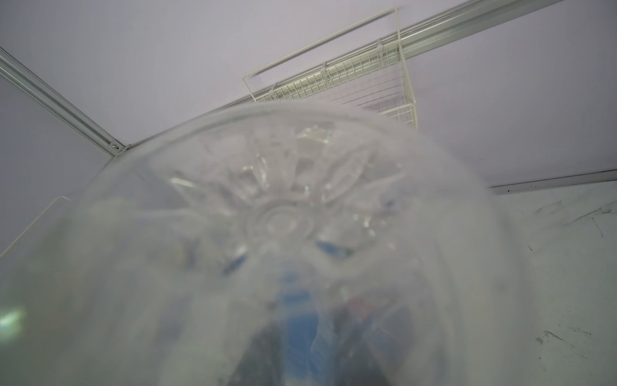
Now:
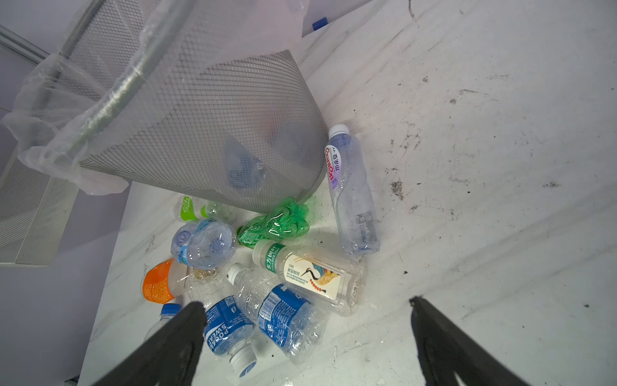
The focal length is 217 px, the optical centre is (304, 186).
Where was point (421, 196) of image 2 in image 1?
out of view
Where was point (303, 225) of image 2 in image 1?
out of view
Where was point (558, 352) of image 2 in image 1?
out of view
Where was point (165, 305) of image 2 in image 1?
out of view
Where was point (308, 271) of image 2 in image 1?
out of view
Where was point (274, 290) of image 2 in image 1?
out of view
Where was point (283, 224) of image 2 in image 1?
out of view
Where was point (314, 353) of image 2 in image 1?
out of view
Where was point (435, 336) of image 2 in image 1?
on the gripper
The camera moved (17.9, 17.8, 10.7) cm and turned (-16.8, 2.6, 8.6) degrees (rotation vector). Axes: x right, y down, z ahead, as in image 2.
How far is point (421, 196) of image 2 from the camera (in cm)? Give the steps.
Match in image 1: out of view, so can't triangulate
Estimated depth ≈ 29.3 cm
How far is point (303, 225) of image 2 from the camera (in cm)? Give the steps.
Match in image 1: out of view, so can't triangulate
Estimated depth ≈ 31.3 cm
